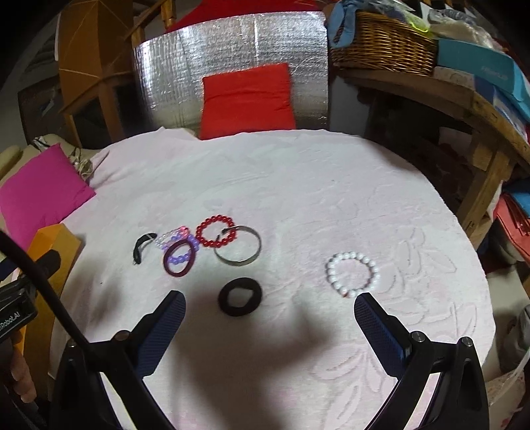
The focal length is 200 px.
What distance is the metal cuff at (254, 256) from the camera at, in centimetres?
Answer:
26
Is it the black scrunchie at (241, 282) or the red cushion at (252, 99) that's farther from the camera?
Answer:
red cushion
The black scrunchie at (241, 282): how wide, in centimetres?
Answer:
5
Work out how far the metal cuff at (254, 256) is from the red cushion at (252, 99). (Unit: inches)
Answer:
30
